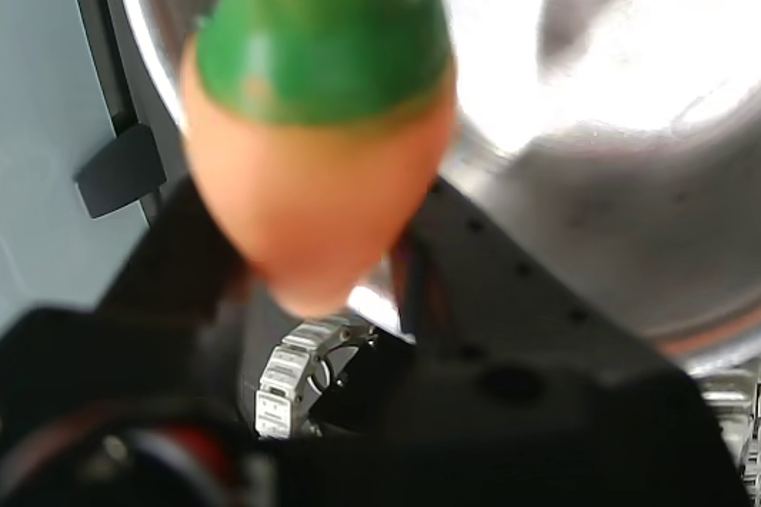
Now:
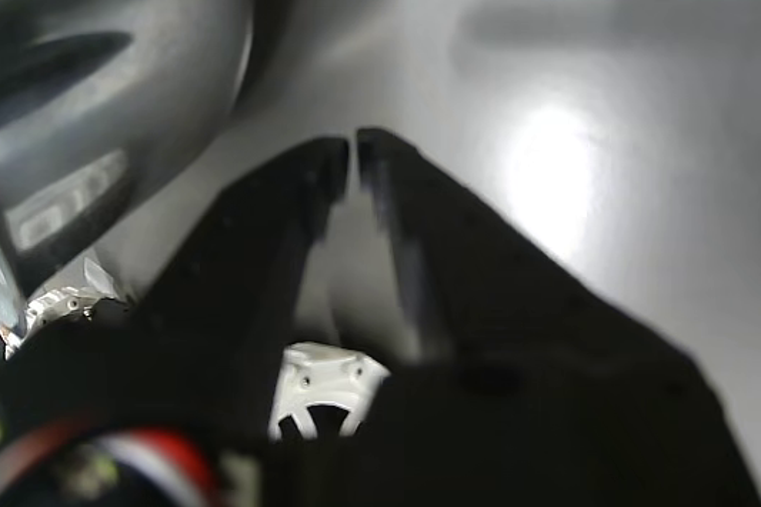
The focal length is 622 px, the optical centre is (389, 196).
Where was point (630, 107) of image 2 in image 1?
out of view
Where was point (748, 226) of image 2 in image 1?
out of view
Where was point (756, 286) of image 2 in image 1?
out of view
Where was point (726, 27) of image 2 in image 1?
out of view
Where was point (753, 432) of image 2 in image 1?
out of view
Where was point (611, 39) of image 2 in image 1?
out of view
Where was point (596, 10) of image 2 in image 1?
out of view
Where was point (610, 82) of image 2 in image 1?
out of view
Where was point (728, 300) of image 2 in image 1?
out of view
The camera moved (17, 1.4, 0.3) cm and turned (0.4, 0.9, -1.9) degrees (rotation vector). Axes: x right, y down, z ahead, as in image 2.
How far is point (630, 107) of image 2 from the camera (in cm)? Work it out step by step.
Same point in image 1: out of view, so can't triangulate
Depth by eye ~ 12.9 cm
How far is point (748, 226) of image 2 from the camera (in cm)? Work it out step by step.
Same point in image 1: out of view, so can't triangulate
Depth by eye ~ 12.5 cm
